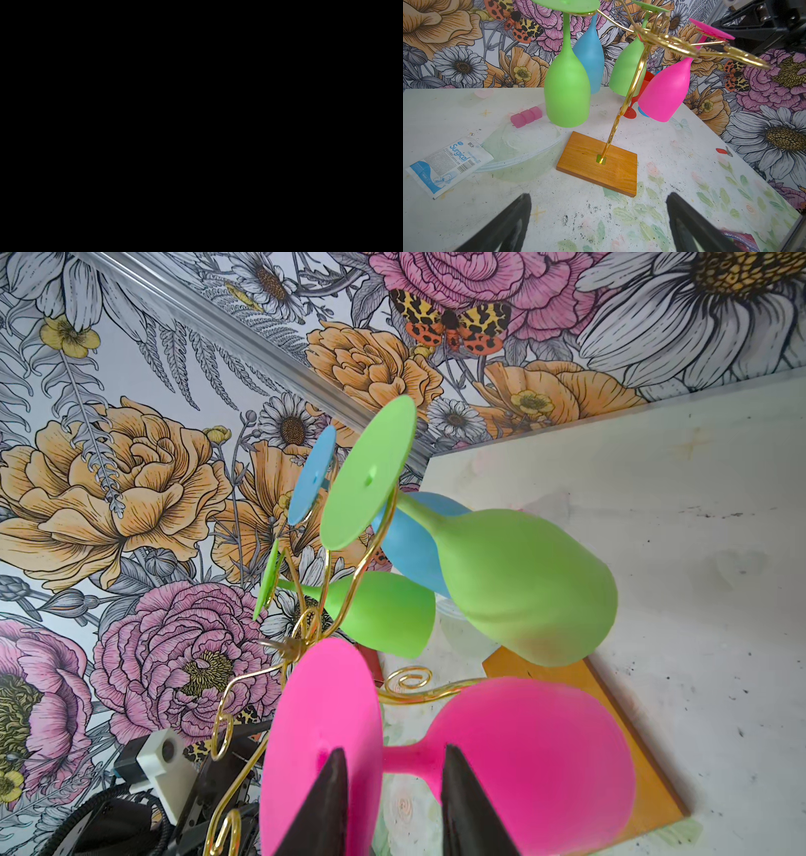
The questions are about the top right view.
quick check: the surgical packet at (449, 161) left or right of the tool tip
Looks like left.

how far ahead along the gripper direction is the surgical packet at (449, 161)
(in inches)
Still 7.2 inches.

